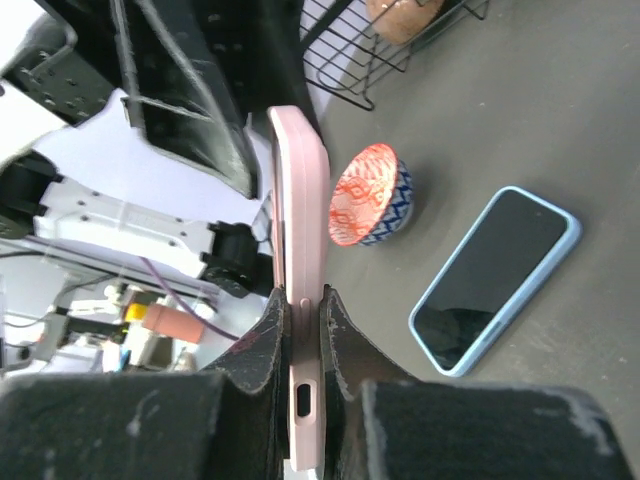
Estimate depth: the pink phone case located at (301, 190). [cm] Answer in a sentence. The range from the camera to the pink phone case located at (301, 190) is 10.8 cm.
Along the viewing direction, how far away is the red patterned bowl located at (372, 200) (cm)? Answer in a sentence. Looking through the camera, the red patterned bowl located at (372, 200) is about 46.8 cm away.
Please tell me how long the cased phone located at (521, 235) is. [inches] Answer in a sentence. The longest visible dimension of the cased phone located at (521, 235) is 6.0 in.
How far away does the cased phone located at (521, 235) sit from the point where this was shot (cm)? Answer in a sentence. From the viewpoint of this photo, the cased phone located at (521, 235) is 29.0 cm away.
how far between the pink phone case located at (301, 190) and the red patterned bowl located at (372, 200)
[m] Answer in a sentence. Between the pink phone case located at (301, 190) and the red patterned bowl located at (372, 200), the distance is 0.368 m.
